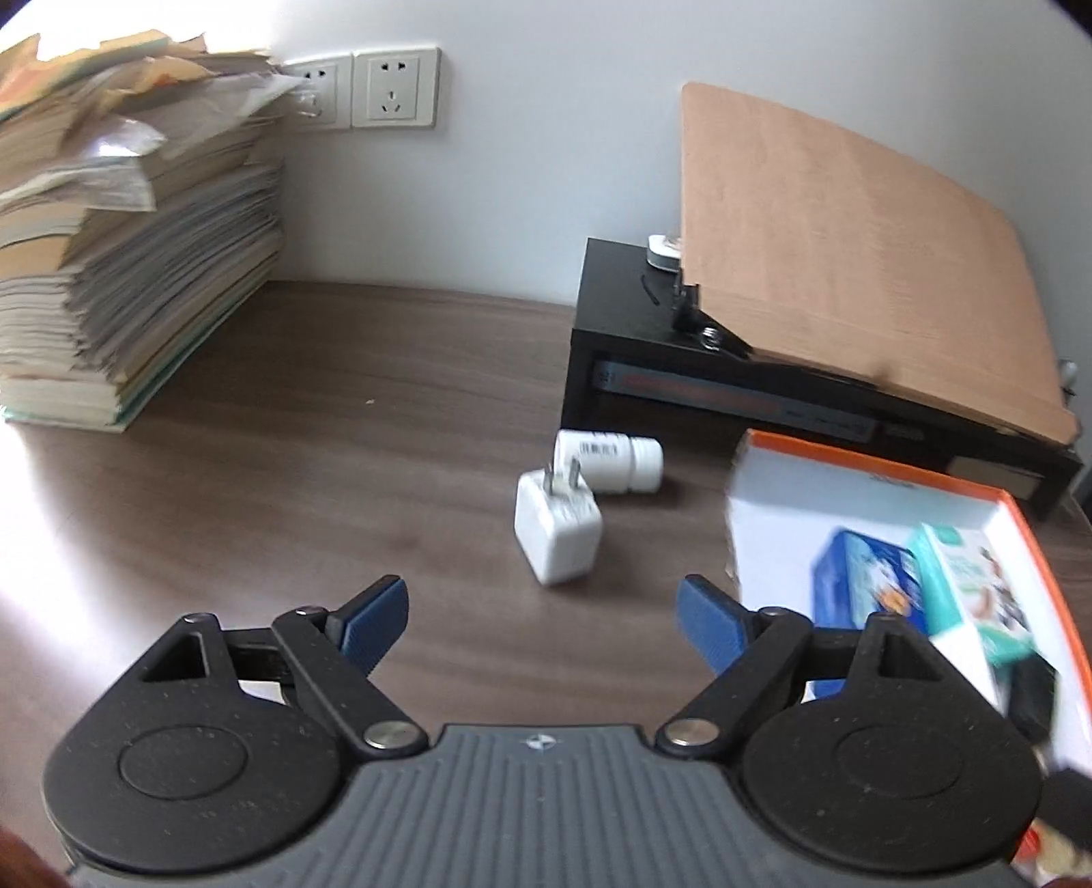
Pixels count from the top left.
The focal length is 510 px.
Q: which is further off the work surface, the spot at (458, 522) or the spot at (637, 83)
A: The spot at (637, 83).
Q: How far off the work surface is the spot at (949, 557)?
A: 3.5cm.
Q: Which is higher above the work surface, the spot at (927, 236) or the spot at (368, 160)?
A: The spot at (927, 236).
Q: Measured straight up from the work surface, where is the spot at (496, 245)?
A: 4.6cm.
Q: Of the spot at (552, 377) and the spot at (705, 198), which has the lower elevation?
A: The spot at (552, 377).
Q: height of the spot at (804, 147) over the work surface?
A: 19.9cm.
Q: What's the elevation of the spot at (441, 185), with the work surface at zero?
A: 10.2cm.
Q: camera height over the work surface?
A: 19.6cm.
